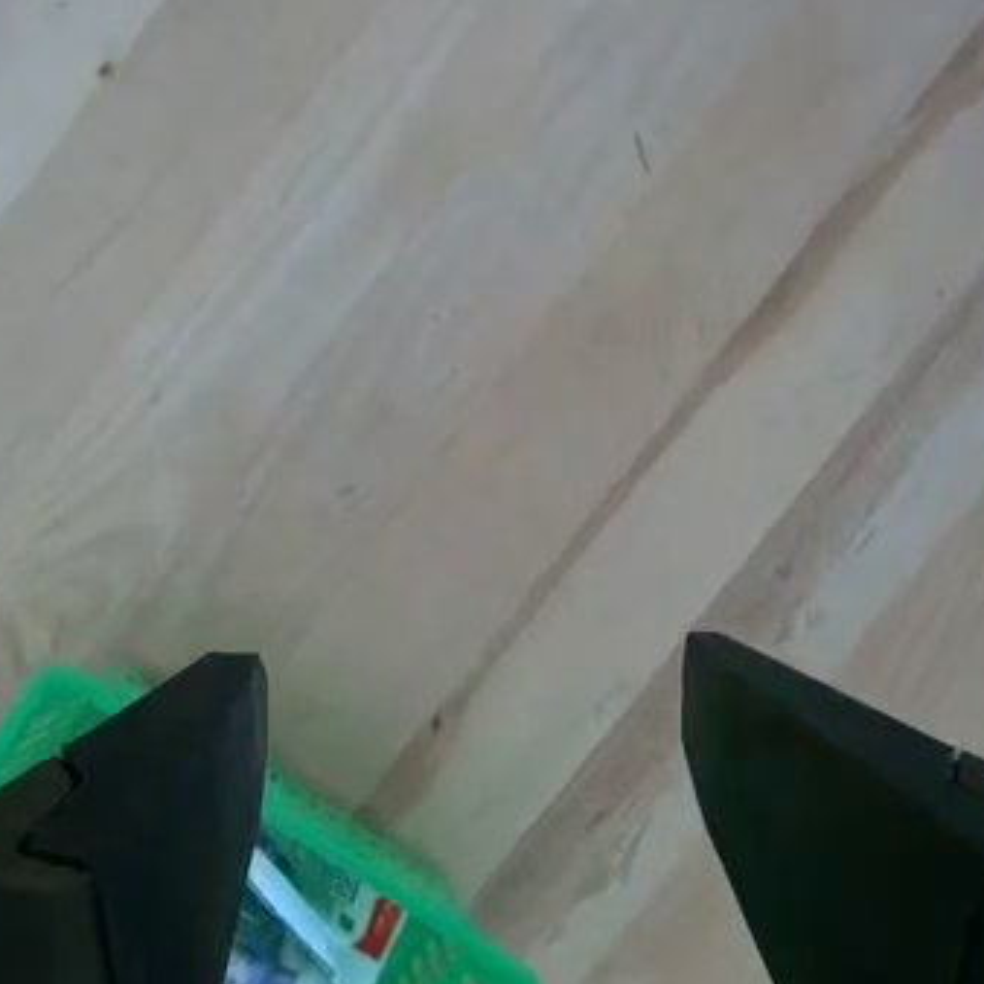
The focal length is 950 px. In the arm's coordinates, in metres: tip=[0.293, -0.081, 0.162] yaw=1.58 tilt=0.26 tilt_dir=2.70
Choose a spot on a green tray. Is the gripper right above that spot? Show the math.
Green tray: pixel (449, 973)
Going straight down, the gripper lands at: (353, 500)
Gap right in the picture ≈ 0.023 m
Gap up in the picture ≈ -0.127 m
Picture right, in the arm's axes = (cos(yaw), sin(yaw)) = (cos(1.58), sin(1.58)) = (-0.009, 1.000)
Picture up, in the arm's axes = (-sin(yaw), cos(yaw)) = (-1.000, -0.009)
Move = gap right * picture right + gap up * picture up = 0.023 * (-0.009, 1.000) + (-0.127) * (-1.000, -0.009) = (0.127, 0.024) m
New position = tip + move = (0.293, -0.081) + (0.127, 0.024) = (0.420, -0.057) m
Distance to move = sqrt(0.127^2 + 0.024^2) = 0.129 m
Lined up (within 0.02 m)? 0.129 >= 0.02, so no
